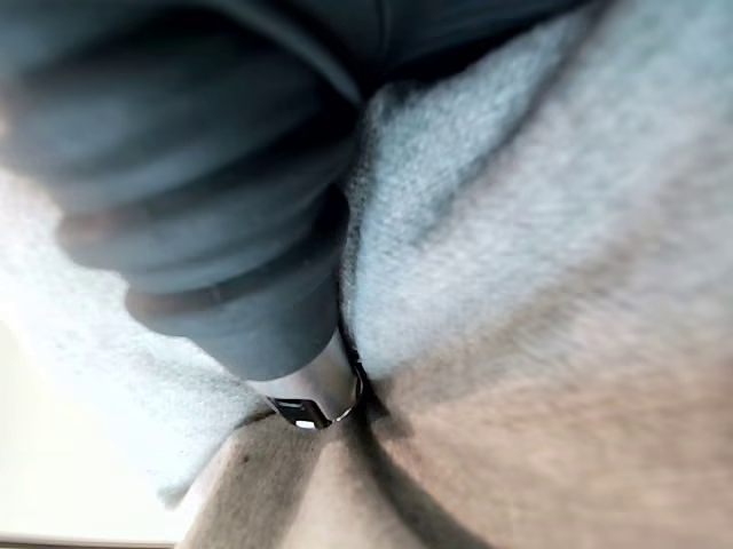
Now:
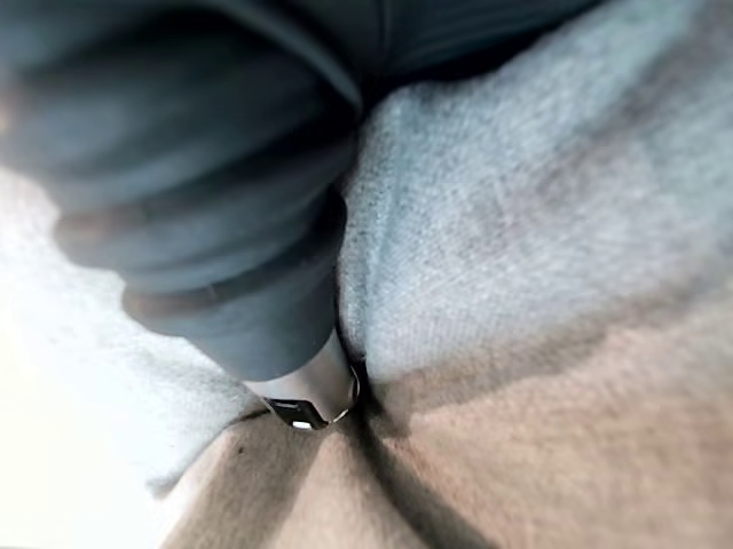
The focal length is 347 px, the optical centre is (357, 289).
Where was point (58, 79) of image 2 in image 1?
on the gripper
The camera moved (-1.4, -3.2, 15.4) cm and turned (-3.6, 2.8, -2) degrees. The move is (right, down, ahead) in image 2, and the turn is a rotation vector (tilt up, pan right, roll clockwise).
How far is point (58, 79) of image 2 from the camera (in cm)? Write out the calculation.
In image 1: it moves with the camera, so can't triangulate
Depth: about 3.0 cm
